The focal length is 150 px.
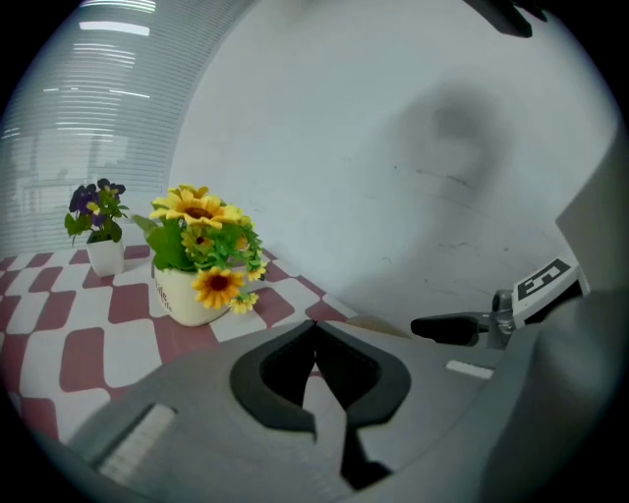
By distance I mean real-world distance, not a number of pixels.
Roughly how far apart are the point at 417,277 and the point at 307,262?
245 millimetres

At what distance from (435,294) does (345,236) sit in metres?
0.209

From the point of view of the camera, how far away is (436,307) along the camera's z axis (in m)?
0.216

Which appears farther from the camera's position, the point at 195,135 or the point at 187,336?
the point at 195,135

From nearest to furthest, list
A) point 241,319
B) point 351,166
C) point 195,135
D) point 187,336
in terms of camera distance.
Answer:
point 187,336 → point 241,319 → point 351,166 → point 195,135

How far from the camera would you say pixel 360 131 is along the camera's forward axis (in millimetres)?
266

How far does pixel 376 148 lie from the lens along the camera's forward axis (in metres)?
0.254

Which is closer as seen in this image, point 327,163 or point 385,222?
point 385,222

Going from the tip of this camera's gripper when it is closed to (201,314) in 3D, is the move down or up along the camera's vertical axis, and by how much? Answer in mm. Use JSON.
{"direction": "down", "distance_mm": 27}

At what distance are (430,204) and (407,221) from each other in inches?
2.04

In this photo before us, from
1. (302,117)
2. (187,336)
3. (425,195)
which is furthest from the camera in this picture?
(302,117)

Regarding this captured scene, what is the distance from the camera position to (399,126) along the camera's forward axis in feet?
0.725

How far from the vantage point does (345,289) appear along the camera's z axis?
1.043 ft

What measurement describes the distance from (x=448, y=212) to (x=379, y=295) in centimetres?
19.9

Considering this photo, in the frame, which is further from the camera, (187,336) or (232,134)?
(232,134)

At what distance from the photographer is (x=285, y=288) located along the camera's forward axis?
0.290 m

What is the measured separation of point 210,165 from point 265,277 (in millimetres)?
669

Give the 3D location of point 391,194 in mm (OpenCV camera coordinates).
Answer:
(144, -106, 251)

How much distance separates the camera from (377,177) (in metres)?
0.262

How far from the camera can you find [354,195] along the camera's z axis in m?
0.292

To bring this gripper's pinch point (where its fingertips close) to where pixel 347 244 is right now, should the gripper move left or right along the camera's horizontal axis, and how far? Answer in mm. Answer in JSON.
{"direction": "right", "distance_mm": 60}

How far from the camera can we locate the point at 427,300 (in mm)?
227

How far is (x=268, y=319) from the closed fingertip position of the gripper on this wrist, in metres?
0.129

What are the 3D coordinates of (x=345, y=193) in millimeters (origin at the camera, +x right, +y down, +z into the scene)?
(65, -122, 301)

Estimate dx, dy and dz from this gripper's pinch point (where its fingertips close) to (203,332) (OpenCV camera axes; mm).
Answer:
(-144, 48, 33)

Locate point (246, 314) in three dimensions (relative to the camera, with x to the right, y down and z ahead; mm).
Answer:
(-101, 95, 196)

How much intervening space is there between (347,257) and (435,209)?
0.633 ft
